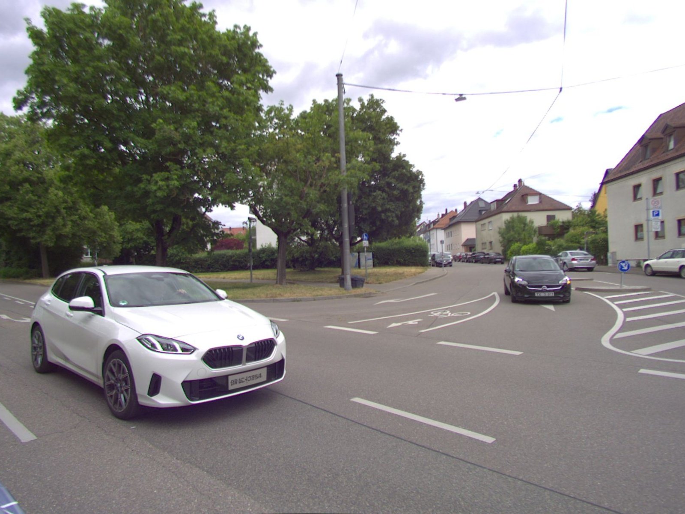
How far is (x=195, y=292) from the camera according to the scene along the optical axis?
5.82m

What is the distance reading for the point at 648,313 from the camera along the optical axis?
11.3 metres

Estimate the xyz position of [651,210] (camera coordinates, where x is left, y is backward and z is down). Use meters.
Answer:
(-17.65, -25.79, -2.59)

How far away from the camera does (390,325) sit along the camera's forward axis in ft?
33.7

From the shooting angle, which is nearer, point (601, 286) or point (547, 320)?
point (547, 320)

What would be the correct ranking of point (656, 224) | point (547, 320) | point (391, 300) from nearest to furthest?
point (547, 320) < point (391, 300) < point (656, 224)

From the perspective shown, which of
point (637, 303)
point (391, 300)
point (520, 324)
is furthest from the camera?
point (391, 300)

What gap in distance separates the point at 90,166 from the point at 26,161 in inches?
605

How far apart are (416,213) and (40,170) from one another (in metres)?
28.9

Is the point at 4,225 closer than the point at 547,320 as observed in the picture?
No

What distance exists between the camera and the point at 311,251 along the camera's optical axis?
109 ft

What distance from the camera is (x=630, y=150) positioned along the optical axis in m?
35.3

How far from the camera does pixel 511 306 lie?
13.6m

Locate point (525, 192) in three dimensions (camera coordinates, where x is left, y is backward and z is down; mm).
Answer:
(-25316, -61109, -8745)

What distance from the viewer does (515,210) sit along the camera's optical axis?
5830 centimetres

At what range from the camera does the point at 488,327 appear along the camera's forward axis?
966cm

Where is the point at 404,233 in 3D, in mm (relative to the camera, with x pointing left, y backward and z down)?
(-4369, -30812, -1655)

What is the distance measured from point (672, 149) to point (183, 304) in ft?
108

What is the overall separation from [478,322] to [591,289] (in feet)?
29.1

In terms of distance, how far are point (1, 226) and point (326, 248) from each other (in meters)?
25.3

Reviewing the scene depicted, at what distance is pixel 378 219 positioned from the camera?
84.4ft

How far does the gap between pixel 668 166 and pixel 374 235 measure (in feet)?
61.3
